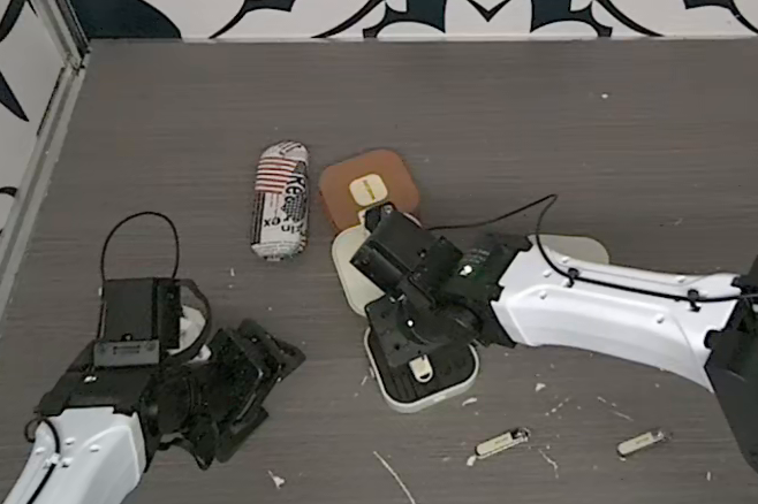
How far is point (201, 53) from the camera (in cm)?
126.4
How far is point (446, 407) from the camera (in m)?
0.90
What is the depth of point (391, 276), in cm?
72.7
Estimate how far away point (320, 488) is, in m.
0.86
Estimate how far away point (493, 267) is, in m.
0.67
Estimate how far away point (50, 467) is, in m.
0.54
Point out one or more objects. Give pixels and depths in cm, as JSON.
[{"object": "small cream clipper", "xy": [493, 445], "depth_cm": 87.7}, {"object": "crushed flag print can", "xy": [282, 189], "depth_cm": 103.0}]
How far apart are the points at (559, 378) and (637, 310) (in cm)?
37.8
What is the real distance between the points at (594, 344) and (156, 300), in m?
0.35
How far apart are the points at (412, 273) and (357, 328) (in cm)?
26.4
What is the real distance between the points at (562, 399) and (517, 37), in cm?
54.8
